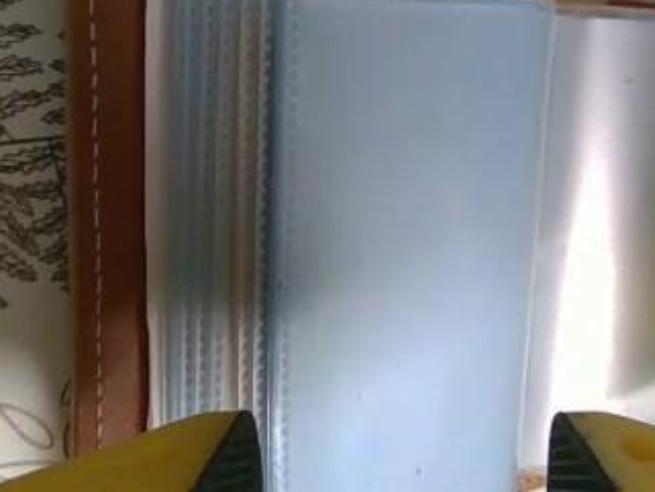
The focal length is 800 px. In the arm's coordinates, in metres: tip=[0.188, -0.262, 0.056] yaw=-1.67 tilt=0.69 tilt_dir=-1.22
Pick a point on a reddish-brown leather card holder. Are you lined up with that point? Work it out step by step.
Reddish-brown leather card holder: pixel (103, 237)
Where the gripper would land if lowered straight down: (298, 374)
Gap right in the picture ≈ -0.022 m
Gap up in the picture ≈ 0.021 m
Picture right, in the arm's axes = (cos(yaw), sin(yaw)) = (cos(-1.67), sin(-1.67)) = (-0.099, -0.995)
Picture up, in the arm's axes = (-sin(yaw), cos(yaw)) = (0.995, -0.099)
Move = gap right × picture right + gap up × picture up = -0.022 × (-0.099, -0.995) + 0.021 × (0.995, -0.099) = (0.023, 0.020) m
New position = tip + move = (0.188, -0.262) + (0.023, 0.020) = (0.211, -0.242) m
Length of the move = √(0.023² + 0.020²) = 0.030 m
Lined up (within 0.02 m)? 0.030 ≥ 0.02, so no
